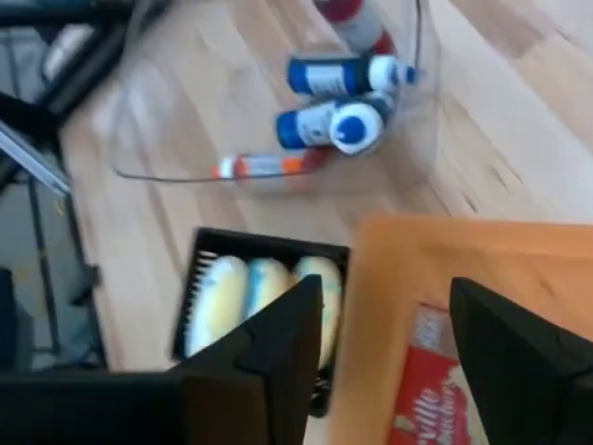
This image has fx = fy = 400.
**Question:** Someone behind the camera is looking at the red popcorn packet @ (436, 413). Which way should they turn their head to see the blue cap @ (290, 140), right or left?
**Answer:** left

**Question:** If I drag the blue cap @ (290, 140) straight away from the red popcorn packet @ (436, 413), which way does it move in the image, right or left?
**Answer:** left

